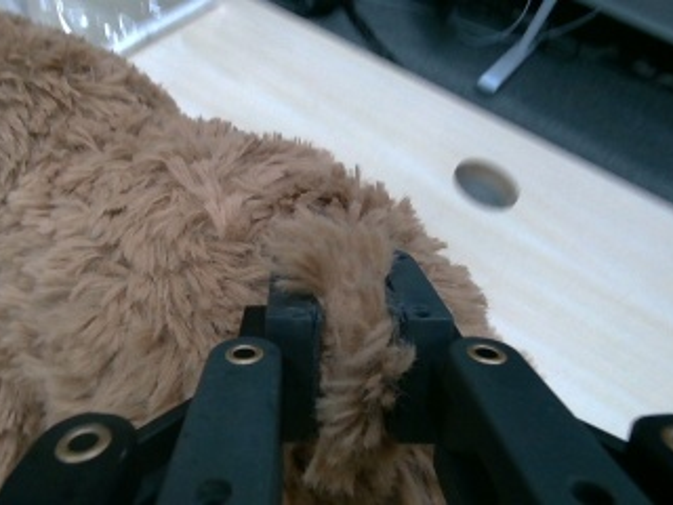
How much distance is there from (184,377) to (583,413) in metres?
0.242

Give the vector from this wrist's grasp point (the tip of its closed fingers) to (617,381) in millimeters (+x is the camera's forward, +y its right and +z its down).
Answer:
(161, 160, 68)

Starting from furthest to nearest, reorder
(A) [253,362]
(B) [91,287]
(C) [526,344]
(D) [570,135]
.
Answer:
(D) [570,135], (C) [526,344], (B) [91,287], (A) [253,362]

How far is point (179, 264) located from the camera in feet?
0.335

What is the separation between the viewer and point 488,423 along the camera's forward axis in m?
0.060

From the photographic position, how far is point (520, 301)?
29.2cm

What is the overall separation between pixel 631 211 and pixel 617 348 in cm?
13.5

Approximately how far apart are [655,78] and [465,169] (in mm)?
2117

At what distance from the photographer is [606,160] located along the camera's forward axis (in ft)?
5.138

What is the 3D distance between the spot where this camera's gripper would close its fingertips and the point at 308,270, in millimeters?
21

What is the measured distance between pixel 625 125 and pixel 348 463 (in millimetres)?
2004

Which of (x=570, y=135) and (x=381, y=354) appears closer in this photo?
(x=381, y=354)

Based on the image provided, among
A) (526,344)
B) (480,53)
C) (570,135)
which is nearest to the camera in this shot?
(526,344)

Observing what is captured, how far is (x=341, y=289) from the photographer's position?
89 mm

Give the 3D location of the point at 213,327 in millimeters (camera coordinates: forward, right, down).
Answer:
(93, -26, 16)

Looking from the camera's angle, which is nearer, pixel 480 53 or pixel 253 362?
pixel 253 362

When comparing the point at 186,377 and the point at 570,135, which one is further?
the point at 570,135

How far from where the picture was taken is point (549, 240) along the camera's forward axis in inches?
13.02

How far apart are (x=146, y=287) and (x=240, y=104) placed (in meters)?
0.276

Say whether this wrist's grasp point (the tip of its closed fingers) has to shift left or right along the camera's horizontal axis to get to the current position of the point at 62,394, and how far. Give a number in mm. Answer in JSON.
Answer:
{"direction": "left", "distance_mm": 57}

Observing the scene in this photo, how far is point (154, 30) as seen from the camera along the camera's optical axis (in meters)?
0.376

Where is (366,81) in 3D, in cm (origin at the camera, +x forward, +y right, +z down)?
(39.9, 2.6, -14.9)

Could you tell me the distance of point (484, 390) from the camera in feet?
0.217

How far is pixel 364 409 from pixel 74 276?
2.88 inches

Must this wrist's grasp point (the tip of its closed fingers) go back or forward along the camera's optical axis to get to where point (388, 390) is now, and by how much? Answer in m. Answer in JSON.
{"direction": "back", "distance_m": 0.031}

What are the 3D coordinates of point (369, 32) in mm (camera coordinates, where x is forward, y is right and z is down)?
(1730, 119, -828)

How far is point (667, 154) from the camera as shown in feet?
5.479
